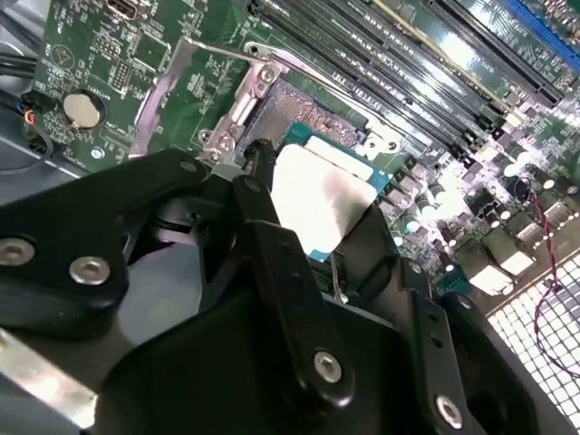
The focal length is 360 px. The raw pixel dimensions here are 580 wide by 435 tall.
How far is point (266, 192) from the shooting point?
0.370 feet

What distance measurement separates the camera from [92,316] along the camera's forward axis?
0.198ft

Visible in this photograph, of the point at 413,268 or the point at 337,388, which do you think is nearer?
the point at 337,388

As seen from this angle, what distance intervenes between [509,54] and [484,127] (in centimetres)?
3.7

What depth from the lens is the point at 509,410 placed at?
0.085m

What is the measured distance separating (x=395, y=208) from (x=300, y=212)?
10.3 cm

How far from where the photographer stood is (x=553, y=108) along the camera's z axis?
18.7 centimetres

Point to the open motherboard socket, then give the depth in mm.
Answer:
(304,112), 200 mm

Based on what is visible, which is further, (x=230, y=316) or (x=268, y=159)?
(x=268, y=159)

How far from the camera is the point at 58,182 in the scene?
21.1 centimetres

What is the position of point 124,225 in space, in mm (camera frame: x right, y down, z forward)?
(-38, 2, 83)

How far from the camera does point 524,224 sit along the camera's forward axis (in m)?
0.224

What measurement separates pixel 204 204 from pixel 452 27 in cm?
15.5

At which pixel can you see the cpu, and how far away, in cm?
(322,194), 14.9 cm

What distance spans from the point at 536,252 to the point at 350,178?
0.159 m

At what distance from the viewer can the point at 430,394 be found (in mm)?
69

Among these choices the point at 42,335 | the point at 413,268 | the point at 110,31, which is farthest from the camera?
the point at 110,31

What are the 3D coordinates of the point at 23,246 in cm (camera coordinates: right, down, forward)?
(-4.5, 0.5, 6.1)

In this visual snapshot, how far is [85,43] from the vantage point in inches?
7.37
